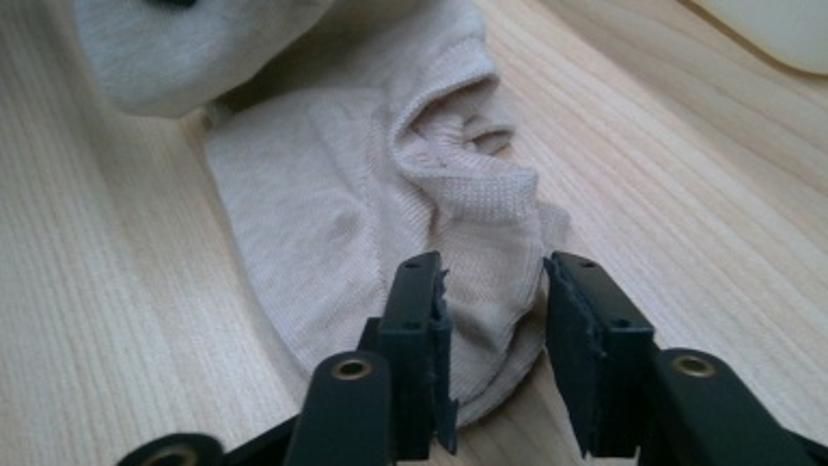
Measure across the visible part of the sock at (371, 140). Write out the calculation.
Physical size ≈ 8.0 cm
Edges: (236, 241), (489, 53)
Size in pixels = sqrt((489 - 236)^2 + (241 - 53)^2) = 315 px
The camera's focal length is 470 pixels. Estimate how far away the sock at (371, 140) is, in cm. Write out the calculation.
Distance from the camera = focal length * physical size / size in pixels = 470 * 8.0 / 315 = 11.9 cm
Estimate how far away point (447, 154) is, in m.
0.112
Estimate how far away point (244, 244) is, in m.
0.118
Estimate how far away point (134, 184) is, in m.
0.139
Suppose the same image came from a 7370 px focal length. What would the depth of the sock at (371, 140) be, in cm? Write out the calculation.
Distance from the camera = focal length * physical size / size in pixels = 7370 * 8.0 / 315 = 187.2 cm
